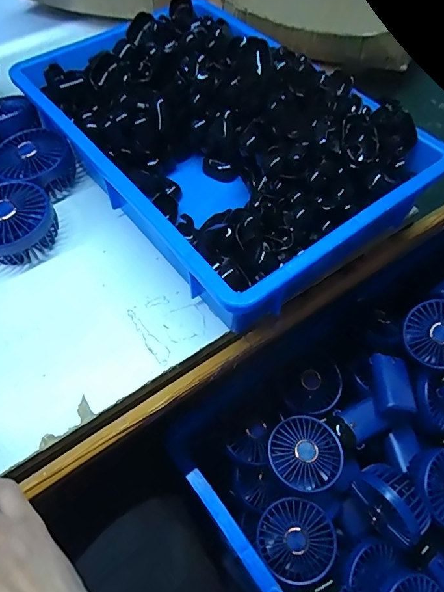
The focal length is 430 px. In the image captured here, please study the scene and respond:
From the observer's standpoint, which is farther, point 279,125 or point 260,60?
point 260,60

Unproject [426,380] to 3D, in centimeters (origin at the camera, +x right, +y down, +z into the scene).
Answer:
(26.7, 11.0, 55.5)

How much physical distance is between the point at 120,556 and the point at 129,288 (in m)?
0.278

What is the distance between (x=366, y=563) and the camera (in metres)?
0.486

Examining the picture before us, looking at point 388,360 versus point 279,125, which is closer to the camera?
point 279,125

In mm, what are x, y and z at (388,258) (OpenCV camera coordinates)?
(187, -42, 483)

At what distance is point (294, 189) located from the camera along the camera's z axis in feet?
1.364

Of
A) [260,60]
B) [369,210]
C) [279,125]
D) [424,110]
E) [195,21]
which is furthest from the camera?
[424,110]

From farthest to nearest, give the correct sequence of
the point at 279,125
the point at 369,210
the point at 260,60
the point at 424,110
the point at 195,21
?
1. the point at 424,110
2. the point at 195,21
3. the point at 260,60
4. the point at 279,125
5. the point at 369,210

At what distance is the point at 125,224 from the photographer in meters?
0.477

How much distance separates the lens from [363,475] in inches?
19.39

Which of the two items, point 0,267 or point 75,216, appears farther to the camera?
point 75,216

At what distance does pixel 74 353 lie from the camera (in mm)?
389

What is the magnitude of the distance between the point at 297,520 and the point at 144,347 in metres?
0.274

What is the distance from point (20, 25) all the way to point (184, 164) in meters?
0.534

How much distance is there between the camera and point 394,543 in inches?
19.33

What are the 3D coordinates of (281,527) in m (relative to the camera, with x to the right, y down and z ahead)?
(0.068, 0.264, 0.477)

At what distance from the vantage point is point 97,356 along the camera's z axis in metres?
0.387

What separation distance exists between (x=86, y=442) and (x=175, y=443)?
18.6 centimetres

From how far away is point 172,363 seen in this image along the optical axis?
38.6 cm

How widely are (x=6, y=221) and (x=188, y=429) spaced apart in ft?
1.057

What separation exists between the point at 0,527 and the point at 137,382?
0.162 m

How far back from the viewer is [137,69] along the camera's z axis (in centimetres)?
51.6
